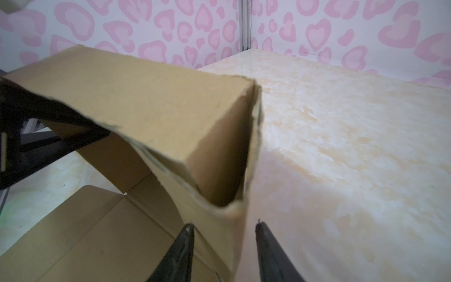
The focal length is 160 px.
- the paper box near 146,103 left or right of hand: Left
- up/down move to align with the paper box near 146,103 (tool frame): 71 millimeters up
